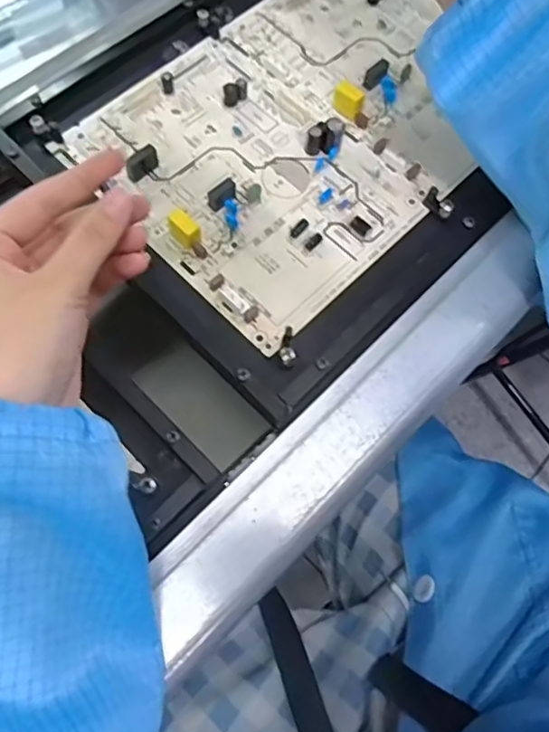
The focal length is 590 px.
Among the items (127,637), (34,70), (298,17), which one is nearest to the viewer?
(127,637)

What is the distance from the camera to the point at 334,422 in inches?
11.97

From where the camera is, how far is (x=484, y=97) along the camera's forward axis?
0.943ft

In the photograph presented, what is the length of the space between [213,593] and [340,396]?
0.116m

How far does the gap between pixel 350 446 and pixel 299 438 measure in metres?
0.026

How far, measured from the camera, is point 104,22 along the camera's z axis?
1.305ft

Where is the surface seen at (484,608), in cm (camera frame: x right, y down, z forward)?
(15.3, 17.6, 43.4)

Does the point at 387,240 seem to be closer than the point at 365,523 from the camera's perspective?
Yes

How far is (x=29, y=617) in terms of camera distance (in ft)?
0.675

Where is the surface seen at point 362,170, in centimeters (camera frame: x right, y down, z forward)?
(5.6, -12.5, 37.4)

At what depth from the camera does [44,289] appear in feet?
0.724

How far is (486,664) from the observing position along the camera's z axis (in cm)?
40.2

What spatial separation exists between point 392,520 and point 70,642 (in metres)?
0.346

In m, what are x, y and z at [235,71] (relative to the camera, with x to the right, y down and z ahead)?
(-0.027, -0.202, 0.396)

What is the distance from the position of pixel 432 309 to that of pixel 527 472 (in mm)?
843

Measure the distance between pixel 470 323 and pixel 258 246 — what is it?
131 mm

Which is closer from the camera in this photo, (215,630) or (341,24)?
(215,630)

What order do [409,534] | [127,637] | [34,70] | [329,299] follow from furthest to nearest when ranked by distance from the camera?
[409,534]
[34,70]
[329,299]
[127,637]

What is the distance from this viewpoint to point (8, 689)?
0.645 ft

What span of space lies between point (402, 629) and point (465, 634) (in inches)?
1.76

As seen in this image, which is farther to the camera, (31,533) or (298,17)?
(298,17)

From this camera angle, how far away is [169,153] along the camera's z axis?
1.216 feet

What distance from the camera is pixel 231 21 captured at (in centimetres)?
41.6
